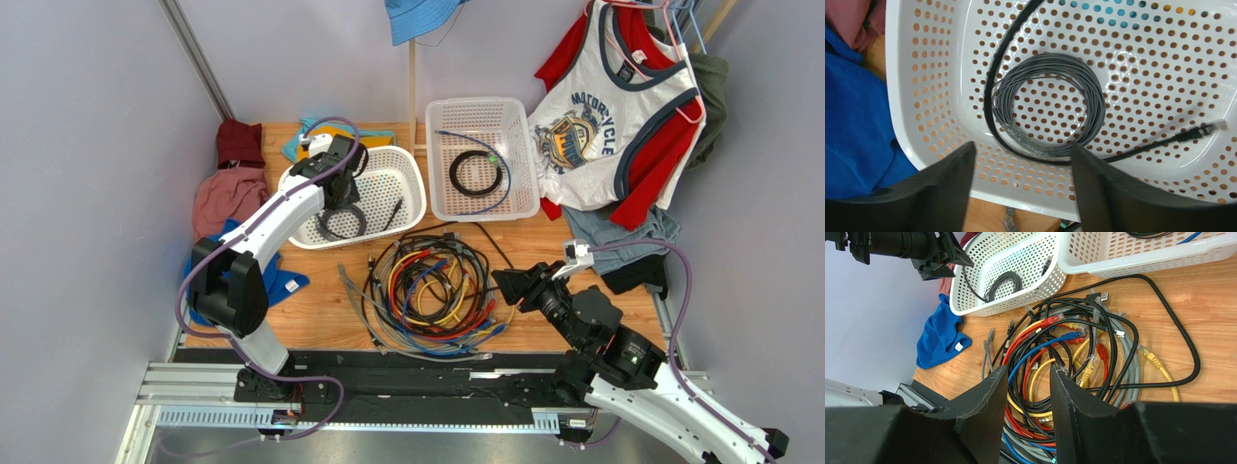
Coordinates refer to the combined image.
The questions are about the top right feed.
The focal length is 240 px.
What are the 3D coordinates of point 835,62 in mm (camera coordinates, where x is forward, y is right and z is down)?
(251, -216, -59)

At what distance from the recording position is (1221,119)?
25.7 centimetres

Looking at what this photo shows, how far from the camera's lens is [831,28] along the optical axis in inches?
9.98

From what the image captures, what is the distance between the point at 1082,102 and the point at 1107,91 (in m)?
0.03

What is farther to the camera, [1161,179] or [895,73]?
[1161,179]

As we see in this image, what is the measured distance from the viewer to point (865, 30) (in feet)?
0.88

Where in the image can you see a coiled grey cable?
(1050, 104)

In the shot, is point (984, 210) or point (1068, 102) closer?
point (1068, 102)

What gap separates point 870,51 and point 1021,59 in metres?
0.19

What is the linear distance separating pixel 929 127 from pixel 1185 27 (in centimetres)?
27.7

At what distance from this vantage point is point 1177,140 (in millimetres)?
264

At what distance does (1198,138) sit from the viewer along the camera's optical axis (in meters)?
0.25

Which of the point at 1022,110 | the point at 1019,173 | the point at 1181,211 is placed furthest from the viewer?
the point at 1022,110

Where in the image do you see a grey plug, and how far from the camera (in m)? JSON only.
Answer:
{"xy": [1012, 226], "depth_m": 0.298}

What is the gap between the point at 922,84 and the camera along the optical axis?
0.22 meters

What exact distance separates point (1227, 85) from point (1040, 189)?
0.728 feet

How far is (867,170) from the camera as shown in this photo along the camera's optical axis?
29.2cm

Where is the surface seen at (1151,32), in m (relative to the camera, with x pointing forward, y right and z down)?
(0.242, 0.122, -0.085)

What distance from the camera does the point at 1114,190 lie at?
78 millimetres
